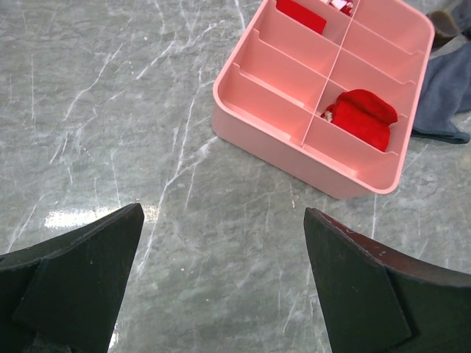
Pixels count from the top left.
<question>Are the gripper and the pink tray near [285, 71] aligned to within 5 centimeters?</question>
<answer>no</answer>
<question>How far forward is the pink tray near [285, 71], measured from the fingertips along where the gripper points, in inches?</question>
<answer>10.8 inches</answer>
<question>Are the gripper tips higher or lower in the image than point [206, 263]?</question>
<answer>higher</answer>
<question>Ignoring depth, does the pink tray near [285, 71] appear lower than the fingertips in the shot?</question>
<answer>no</answer>
